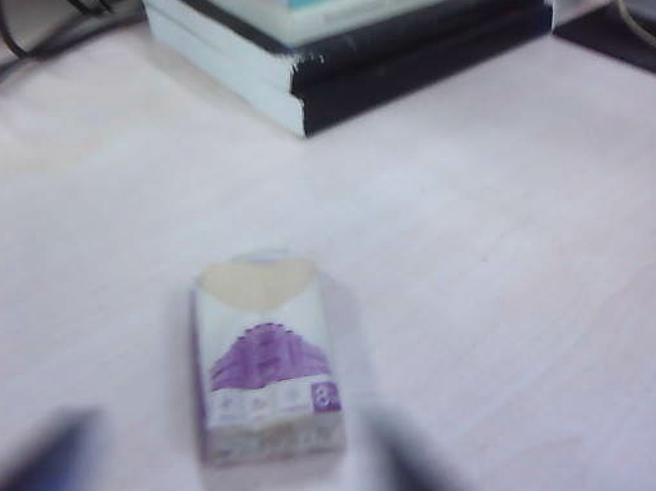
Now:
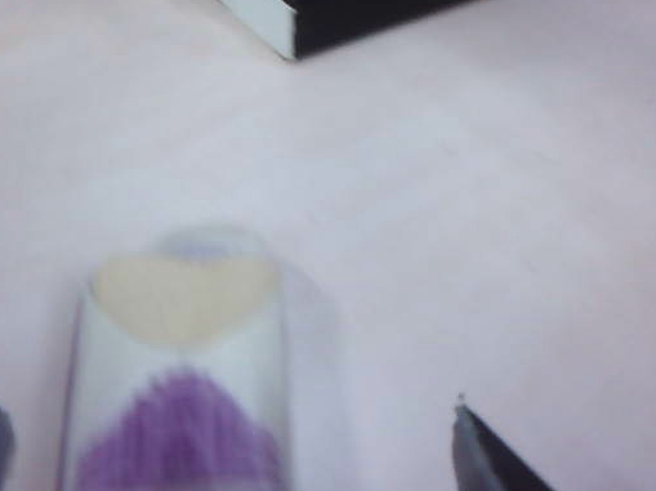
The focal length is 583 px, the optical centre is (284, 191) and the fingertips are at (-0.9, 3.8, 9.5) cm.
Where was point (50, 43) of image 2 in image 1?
[127, 139]
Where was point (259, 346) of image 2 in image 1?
[308, 303]
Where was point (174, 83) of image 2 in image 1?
[221, 160]
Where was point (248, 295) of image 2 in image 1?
[297, 278]
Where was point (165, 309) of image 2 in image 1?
[248, 289]
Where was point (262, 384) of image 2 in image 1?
[312, 324]
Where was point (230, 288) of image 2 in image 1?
[286, 275]
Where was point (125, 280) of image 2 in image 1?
[220, 276]
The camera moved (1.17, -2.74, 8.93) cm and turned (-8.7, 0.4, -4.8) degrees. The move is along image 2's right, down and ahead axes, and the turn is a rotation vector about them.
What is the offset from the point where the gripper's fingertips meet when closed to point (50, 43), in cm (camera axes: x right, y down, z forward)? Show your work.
Match in image 1: (127, 139)
Lens distortion: small
Corrected for the turn = (127, 139) rotated by (8.7, -0.4, 4.8) degrees = (127, 34)
Parallax in x = 127 - 50 = 77 px
Pixels from centre = 127 - 284 = -157 px
Depth = (focal length × move right - pixels from centre × move ahead) / parallax = (583 × 1.17 - (-157) × 8.93) / 77 = (682.11 - (-1402.01)) / 77 = 2084.12 / 77 = 27.1 cm
Right of the camera = (x - centre x) × depth / focal length = (50 - 284) × 27.1 / 583 = -10.9 cm
Down from the camera = (y - centre y) × depth / focal length = (43 - 191) × 27.1 / 583 = -6.9 cm
From the fingertips = (right, down, depth) - fingertips = (-10.9, -6.9, 27.1) - (-0.9, 3.8, 9.5) = (-10.0, -10.7, 17.6) cm
Between the fingers? no
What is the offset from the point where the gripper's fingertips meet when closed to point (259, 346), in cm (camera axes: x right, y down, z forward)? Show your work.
Match in image 1: (308, 303)
Lens distortion: small
Corrected for the turn = (308, 303) rotated by (8.7, -0.4, 4.8) degrees = (298, 215)
Parallax in y = 215 - 346 = -131 px
Pixels from centre = 215 - 191 = 24 px
Depth = (focal length × move down - pixels from centre × move ahead) / parallax = (583 × (-2.74) - 24 × 8.93) / (-131) = (-1597.42 - 214.32) / (-131) = -1811.74 / (-131) = 13.8 cm
Right of the camera = (x - centre x) × depth / focal length = (259 - 284) × 13.8 / 583 = -0.6 cm
Down from the camera = (y - centre y) × depth / focal length = (346 - 191) × 13.8 / 583 = 3.7 cm
From the fingertips = (right, down, depth) - fingertips = (-0.6, 3.7, 13.8) - (-0.9, 3.8, 9.5) = (0.3, -0.1, 4.3) cm
Between the fingers? no
